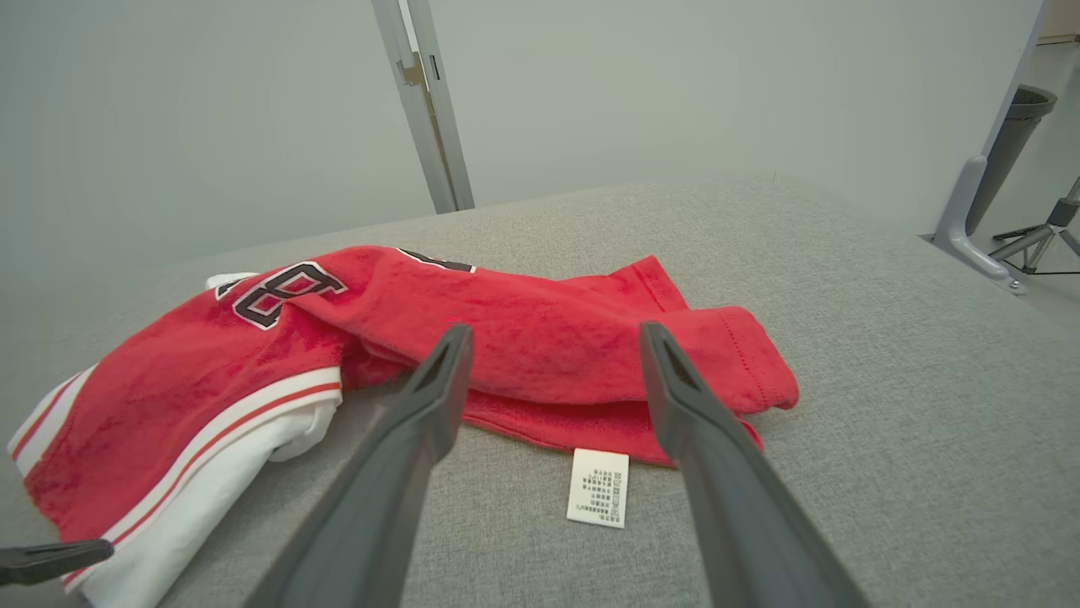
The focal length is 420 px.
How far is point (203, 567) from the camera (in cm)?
18.5
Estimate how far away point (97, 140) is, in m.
0.645
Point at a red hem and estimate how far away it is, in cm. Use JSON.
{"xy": [591, 371], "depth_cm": 20.0}
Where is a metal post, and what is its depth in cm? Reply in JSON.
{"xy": [425, 102], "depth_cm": 67.5}
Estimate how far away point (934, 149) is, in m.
0.786
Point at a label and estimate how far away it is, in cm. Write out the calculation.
Location: (598, 486)
Opposite edges: (569, 485), (627, 491)
Size in the image = sqrt((627 - 569)**2 + (491 - 485)**2) = 58 px
Physical size ~ 2.5 cm
Distance = focal length * physical size / size in the image = 420 * 2.5 / 58 = 18.1 cm
